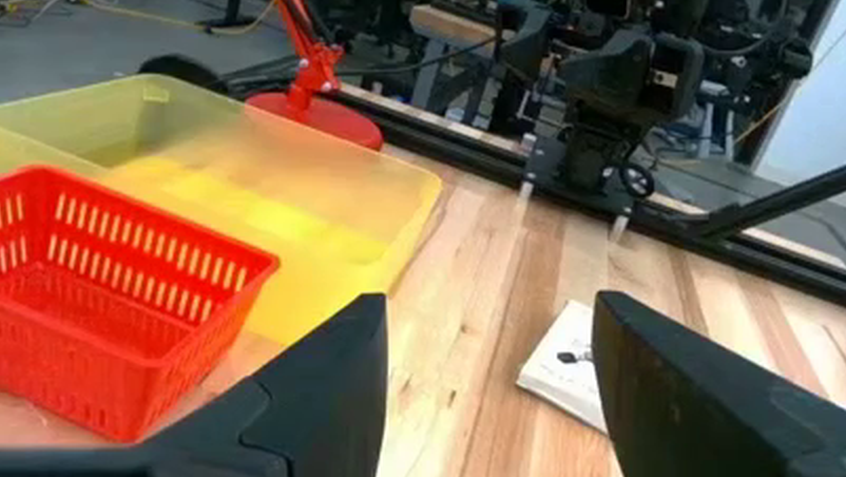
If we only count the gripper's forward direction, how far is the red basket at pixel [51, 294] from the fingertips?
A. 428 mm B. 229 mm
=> B. 229 mm
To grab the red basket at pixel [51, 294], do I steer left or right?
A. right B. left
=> B. left
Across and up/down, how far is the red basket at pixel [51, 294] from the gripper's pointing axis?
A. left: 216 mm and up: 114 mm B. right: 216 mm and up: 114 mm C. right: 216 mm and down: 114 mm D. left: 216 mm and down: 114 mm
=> D. left: 216 mm and down: 114 mm
